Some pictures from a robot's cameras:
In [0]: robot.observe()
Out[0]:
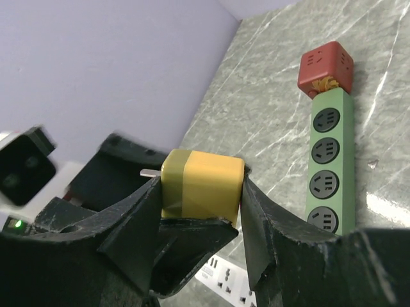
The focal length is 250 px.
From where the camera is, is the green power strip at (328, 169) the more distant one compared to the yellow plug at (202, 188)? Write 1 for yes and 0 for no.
1

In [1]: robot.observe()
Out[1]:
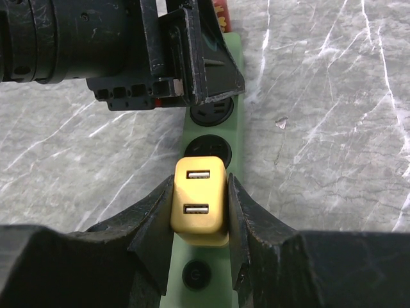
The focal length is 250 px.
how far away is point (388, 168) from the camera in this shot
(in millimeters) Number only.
163

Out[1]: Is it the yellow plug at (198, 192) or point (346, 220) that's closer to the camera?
yellow plug at (198, 192)

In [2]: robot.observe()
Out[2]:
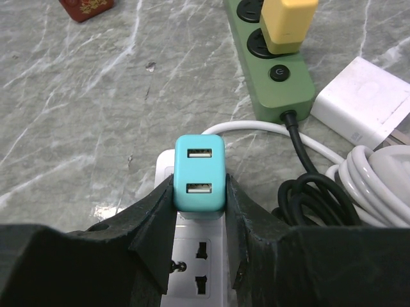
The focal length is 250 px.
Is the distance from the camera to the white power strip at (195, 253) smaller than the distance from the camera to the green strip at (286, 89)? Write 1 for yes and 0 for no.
1

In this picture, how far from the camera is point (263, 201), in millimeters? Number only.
194

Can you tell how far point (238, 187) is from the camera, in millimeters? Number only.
125

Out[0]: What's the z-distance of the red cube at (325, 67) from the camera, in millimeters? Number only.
330

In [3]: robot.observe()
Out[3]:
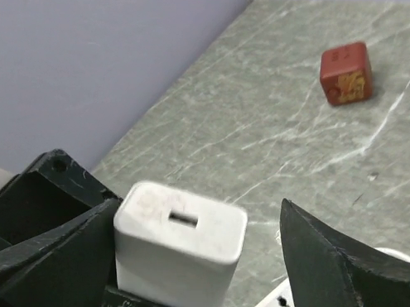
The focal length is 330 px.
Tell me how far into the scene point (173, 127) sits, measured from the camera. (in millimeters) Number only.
644

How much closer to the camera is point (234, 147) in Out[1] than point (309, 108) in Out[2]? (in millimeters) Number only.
39

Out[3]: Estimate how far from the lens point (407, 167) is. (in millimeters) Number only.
350

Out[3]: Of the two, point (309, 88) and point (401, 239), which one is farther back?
point (309, 88)

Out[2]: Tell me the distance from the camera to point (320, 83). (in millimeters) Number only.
229

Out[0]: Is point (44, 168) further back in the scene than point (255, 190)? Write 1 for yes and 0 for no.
1

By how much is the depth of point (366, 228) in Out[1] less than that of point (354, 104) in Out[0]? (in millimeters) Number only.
190

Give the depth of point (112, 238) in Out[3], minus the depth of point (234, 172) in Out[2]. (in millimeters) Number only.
-69

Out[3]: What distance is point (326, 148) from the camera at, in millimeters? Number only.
422

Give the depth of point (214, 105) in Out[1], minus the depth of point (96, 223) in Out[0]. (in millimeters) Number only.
101

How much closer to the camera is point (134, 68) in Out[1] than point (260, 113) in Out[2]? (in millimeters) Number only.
75

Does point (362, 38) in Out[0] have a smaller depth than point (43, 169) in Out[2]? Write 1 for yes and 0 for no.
0

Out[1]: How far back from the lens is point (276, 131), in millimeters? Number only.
193

